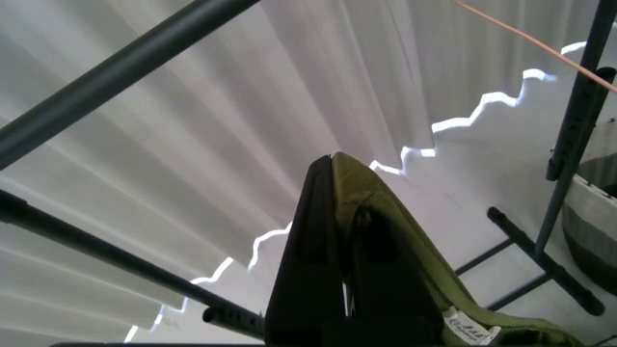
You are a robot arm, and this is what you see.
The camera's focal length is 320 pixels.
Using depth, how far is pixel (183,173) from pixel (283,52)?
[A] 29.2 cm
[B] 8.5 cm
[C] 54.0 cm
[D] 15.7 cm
C
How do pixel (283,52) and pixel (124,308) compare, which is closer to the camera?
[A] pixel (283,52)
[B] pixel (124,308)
A
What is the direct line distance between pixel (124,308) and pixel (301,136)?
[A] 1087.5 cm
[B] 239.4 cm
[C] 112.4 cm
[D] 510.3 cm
C
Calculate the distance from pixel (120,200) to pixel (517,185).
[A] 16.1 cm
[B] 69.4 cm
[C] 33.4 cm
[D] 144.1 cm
D
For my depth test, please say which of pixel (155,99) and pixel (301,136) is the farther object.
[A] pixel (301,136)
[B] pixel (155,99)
A
